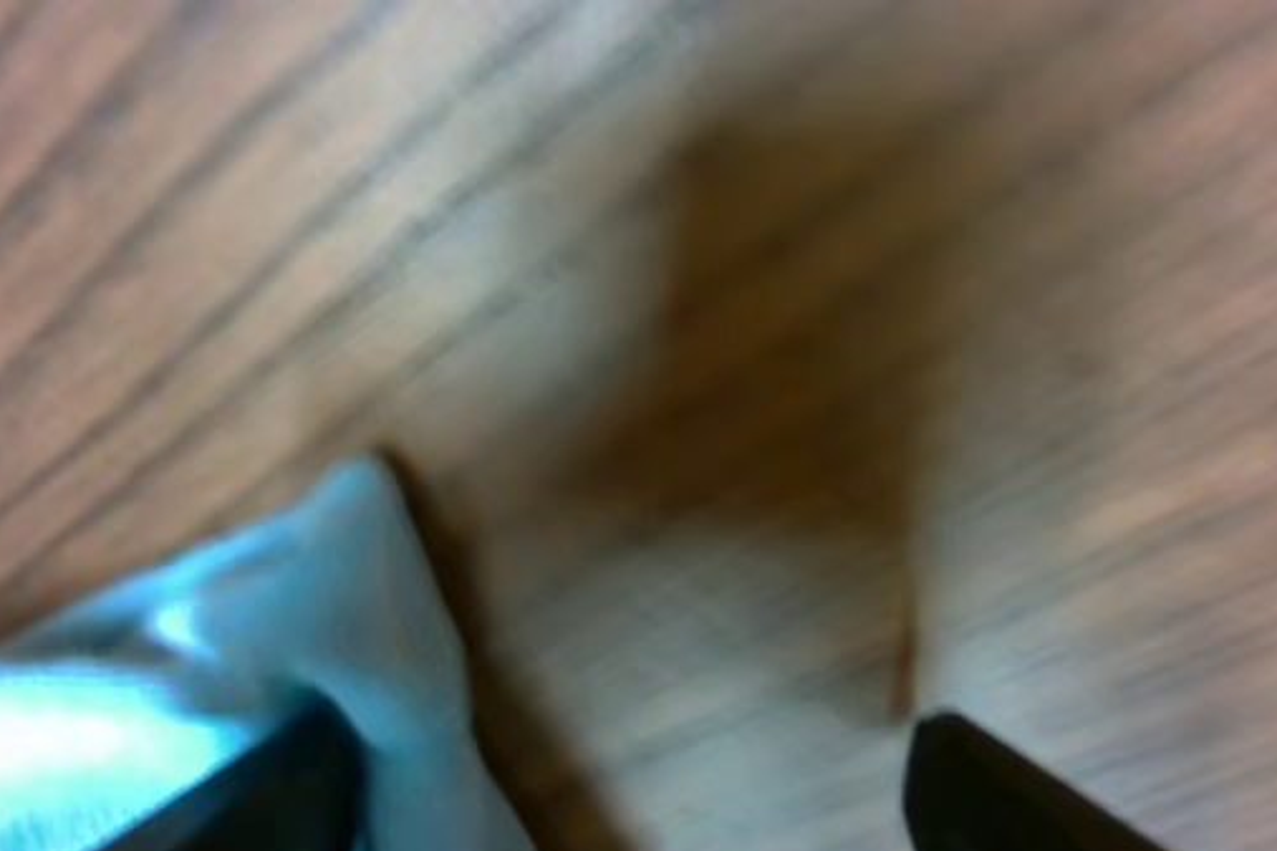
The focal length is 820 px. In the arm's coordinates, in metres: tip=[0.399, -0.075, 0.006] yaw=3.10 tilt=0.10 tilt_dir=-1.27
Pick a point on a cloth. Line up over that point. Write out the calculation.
Cloth: pixel (13, 753)
Where the gripper would land: (633, 694)
Gap right in the picture ≈ -0.085 m
Gap up in the picture ≈ -0.012 m
Picture right, in the arm's axes = (cos(yaw), sin(yaw)) = (cos(3.10), sin(3.10)) = (-0.999, 0.042)
Picture up, in the arm's axes = (-sin(yaw), cos(yaw)) = (-0.042, -0.999)
Move = gap right · picture right + gap up · picture up = -0.085 · (-0.999, 0.042) + (-0.012) · (-0.042, -0.999) = (0.085, 0.008) m
Goal = tip + move = (0.399, -0.075) + (0.085, 0.008) = (0.484, -0.067) m
Length of the move = √(0.085² + 0.008²) = 0.085 m
Lined up before moving (within 0.02 m)? 0.085 ≥ 0.02, so no
